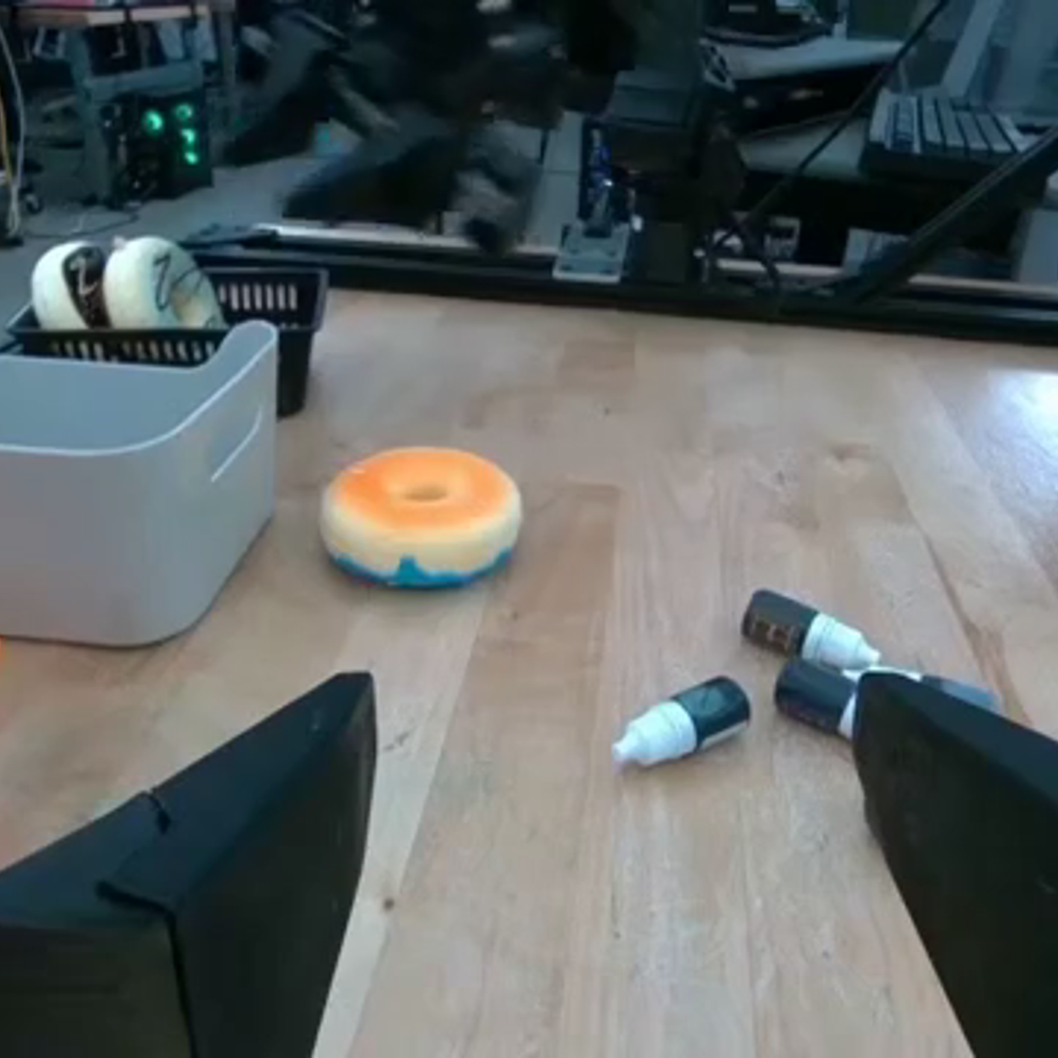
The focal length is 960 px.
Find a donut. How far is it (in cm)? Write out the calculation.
Location: (421, 509)
Edges: (321, 517), (521, 517)
Span in pixels = 521 - 321 = 200 px
Actual span: about 8.0 cm
Depth = focal length * actual span / span in pixels = 960 * 8.0 / 200 = 38.4 cm
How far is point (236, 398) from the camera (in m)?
0.351
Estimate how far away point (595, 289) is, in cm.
72.3
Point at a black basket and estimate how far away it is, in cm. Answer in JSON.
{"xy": [277, 295], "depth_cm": 58.7}
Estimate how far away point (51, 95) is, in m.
4.394
